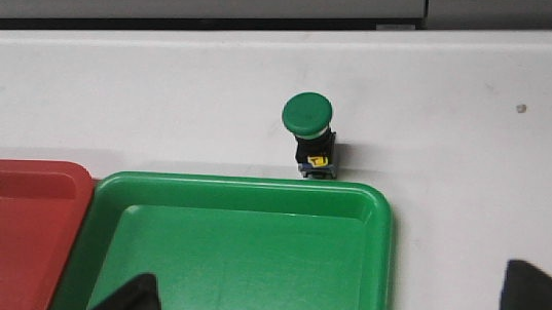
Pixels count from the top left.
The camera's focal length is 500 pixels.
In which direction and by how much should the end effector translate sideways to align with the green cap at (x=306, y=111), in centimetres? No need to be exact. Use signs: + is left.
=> 2
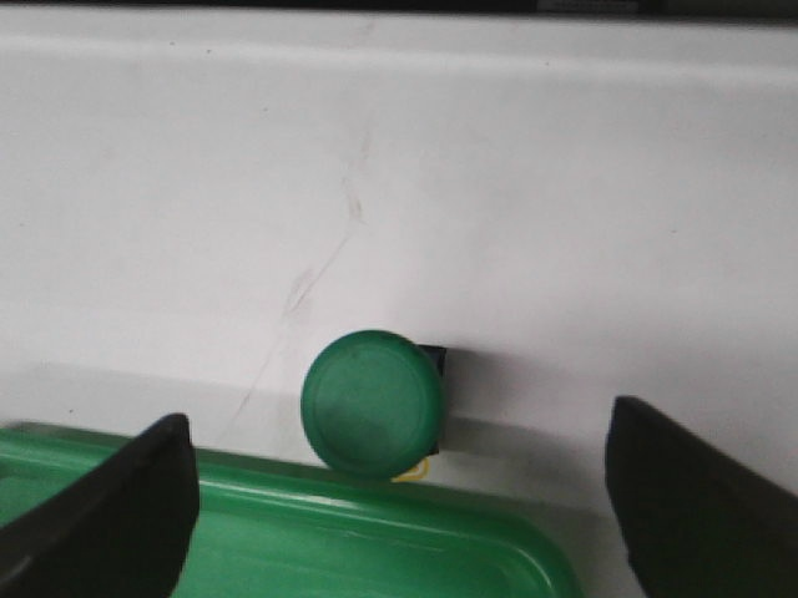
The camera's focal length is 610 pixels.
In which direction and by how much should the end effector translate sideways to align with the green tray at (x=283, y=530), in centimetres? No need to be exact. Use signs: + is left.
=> 5
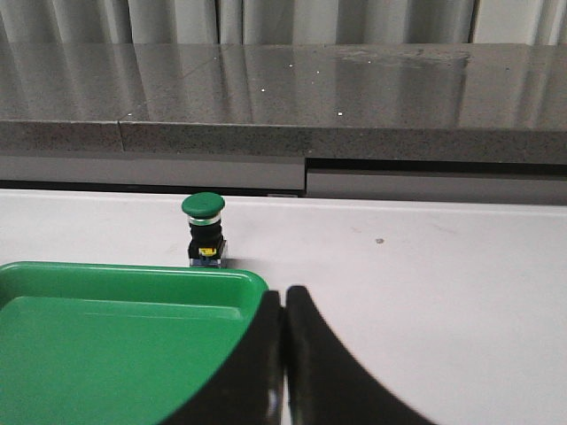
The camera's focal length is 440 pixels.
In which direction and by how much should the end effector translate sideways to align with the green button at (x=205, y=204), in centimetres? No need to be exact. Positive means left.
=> 7
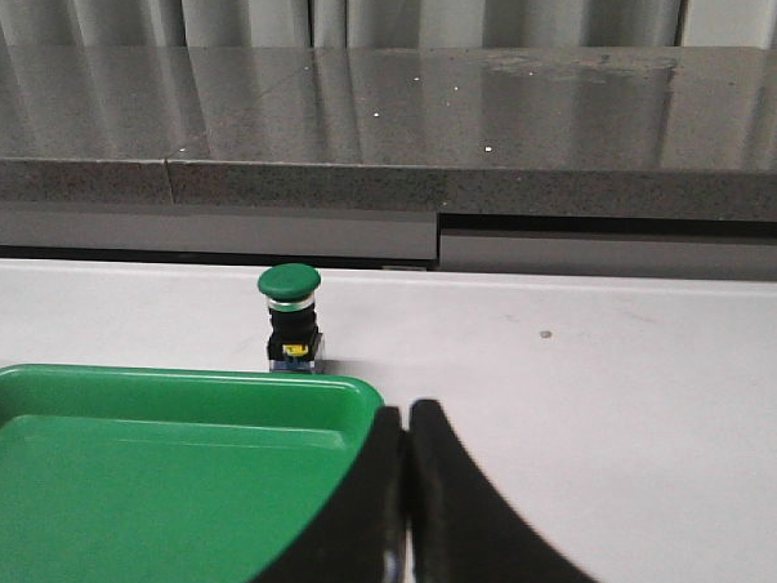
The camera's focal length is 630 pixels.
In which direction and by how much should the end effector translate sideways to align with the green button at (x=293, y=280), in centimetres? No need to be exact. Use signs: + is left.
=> 7
